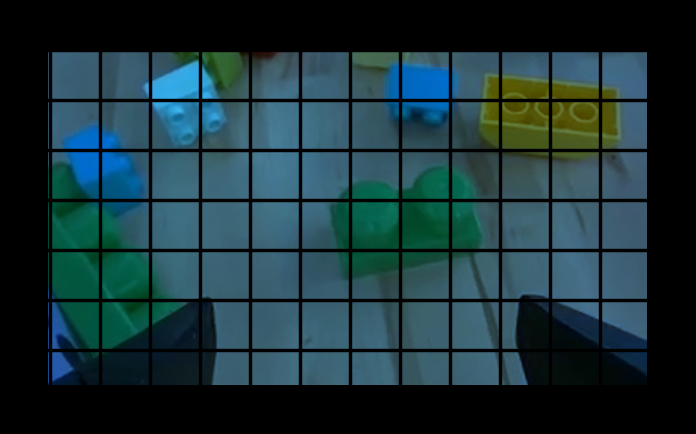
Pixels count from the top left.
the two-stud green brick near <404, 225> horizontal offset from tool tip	0.02 m to the right
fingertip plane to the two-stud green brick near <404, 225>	0.12 m
